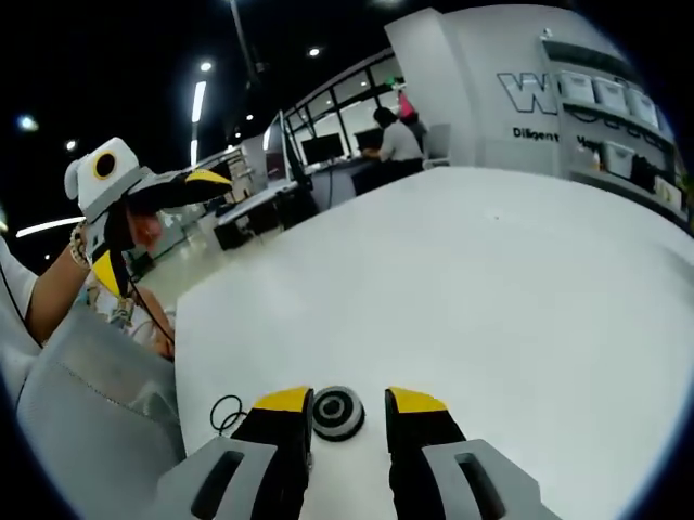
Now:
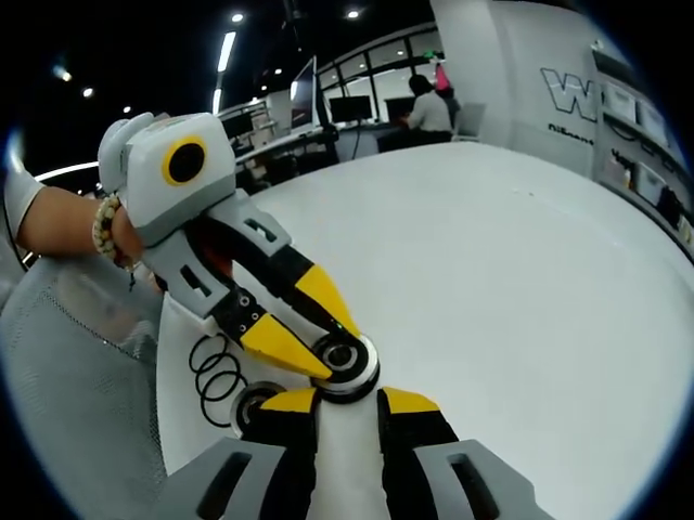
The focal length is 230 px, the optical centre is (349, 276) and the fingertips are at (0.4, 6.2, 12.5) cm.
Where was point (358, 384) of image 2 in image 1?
[347, 427]
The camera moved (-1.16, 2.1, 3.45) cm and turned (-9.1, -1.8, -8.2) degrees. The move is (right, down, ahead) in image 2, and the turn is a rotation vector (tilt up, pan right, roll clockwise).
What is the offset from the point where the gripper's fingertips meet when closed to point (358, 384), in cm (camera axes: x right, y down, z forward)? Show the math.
Match in image 1: (347, 427)
Lens distortion: too large to triangulate
Depth by eye ≈ 11.0 cm
Right of the camera ≈ 0.4 cm
Down from the camera ≈ 5.6 cm
Offset = (right, down, depth) - fingertips = (0.4, 5.6, 11.0) - (0.4, 6.2, 12.5) = (0.0, -0.6, -1.5) cm
Between the fingers? yes
